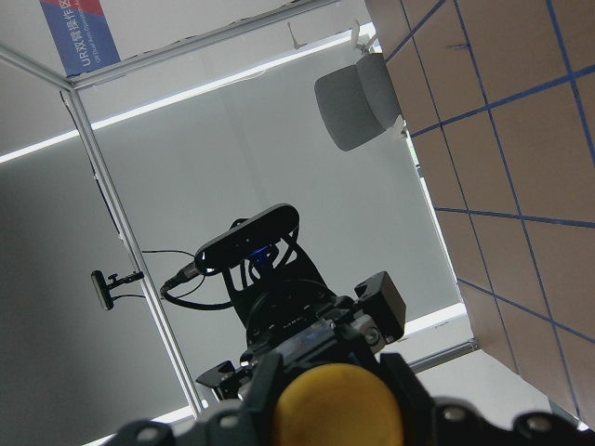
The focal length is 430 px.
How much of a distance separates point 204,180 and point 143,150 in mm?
310

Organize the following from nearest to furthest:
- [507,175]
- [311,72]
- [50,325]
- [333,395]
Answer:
[333,395] → [507,175] → [311,72] → [50,325]

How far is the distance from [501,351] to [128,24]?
230.6 centimetres

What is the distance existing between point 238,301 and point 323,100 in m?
1.700

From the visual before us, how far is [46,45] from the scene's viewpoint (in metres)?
2.229

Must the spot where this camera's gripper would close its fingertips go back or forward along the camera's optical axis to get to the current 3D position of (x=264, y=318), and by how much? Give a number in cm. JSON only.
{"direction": "forward", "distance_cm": 14.2}

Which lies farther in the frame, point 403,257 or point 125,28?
point 125,28

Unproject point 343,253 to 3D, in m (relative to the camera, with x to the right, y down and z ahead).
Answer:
(0.196, 0.161, 2.087)

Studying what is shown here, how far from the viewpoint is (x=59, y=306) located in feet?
7.091

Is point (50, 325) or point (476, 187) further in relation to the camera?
point (50, 325)

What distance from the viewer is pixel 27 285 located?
2145mm

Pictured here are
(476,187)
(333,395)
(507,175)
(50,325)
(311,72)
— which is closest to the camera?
(333,395)

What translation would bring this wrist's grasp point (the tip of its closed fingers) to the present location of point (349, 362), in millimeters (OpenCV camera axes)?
(10, 5, 37)

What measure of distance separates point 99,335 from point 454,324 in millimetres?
1739

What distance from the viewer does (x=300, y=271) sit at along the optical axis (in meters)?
0.316

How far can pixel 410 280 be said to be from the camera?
6.962ft

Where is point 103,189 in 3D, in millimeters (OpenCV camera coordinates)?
(-602, -94, 1296)

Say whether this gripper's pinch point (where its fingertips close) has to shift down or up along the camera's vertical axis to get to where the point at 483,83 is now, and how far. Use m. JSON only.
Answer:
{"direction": "up", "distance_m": 0.334}

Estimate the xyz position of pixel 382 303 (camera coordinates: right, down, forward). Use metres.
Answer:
(0.044, 0.046, 0.238)

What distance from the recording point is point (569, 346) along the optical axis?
0.897 m

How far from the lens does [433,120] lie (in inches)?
45.03

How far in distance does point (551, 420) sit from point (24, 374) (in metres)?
2.689

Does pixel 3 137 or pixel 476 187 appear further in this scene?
pixel 3 137

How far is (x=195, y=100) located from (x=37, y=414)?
5.992ft

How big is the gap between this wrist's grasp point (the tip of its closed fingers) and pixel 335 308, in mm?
100

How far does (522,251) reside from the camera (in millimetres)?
952

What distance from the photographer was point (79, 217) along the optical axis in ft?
6.930
